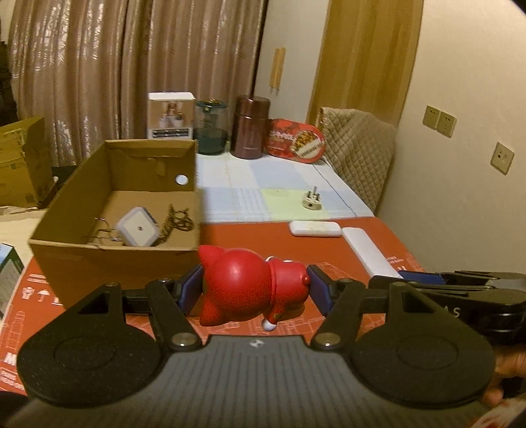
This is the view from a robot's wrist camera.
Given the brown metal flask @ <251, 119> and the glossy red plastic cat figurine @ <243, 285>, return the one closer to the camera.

glossy red plastic cat figurine

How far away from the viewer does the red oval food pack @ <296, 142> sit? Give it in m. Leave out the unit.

0.801

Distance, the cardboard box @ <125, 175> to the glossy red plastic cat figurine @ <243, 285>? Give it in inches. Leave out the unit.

19.7

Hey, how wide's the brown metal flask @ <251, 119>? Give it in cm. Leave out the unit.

11.1

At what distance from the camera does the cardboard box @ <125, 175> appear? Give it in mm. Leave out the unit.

507

